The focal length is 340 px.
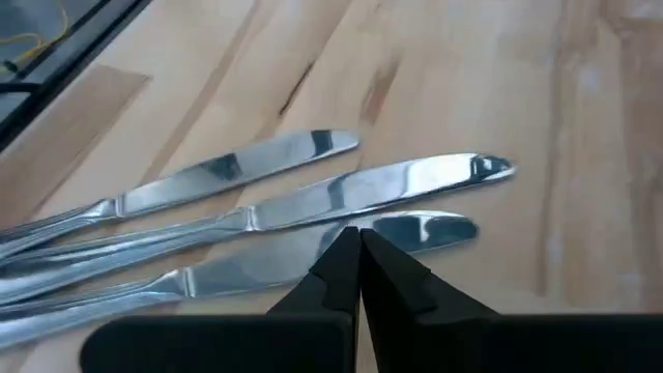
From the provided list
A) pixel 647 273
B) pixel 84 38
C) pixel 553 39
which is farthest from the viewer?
pixel 84 38

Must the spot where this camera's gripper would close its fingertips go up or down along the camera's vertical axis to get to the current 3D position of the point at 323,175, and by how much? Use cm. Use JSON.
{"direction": "up", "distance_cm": 2.4}

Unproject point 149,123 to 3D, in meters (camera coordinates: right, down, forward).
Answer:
(-0.094, -0.033, 0.173)

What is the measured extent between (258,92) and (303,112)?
1.14 inches

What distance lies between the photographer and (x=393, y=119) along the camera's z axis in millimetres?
156

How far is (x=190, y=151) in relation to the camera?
0.524ft

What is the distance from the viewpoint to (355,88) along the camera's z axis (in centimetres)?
16.8

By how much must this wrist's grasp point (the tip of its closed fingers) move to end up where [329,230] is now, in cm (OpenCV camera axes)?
(-1.1, -0.2, 2.2)

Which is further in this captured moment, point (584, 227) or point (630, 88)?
point (630, 88)

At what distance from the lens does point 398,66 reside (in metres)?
0.173

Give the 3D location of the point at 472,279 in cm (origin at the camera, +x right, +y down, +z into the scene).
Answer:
(4.9, 3.1, 11.6)

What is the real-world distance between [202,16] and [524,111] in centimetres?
19.7

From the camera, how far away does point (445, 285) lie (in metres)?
0.069

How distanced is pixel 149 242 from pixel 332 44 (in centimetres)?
13.7

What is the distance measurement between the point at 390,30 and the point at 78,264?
188 millimetres

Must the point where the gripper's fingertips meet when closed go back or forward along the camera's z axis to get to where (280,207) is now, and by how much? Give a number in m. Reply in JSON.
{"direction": "forward", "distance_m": 0.029}

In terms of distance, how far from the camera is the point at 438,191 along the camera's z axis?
0.441ft

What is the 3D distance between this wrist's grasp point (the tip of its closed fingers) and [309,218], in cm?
3.3

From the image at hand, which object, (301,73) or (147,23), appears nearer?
(301,73)

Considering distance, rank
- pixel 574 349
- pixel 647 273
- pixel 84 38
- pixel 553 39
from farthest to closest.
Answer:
pixel 84 38, pixel 553 39, pixel 647 273, pixel 574 349

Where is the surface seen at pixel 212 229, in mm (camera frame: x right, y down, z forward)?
(-48, 17, 137)

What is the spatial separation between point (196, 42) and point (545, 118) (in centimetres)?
19.2

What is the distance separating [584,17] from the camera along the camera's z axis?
175 millimetres

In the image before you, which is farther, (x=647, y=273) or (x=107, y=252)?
(x=107, y=252)

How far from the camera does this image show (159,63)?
0.196 metres

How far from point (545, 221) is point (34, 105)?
0.263m

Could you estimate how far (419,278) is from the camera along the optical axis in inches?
2.83
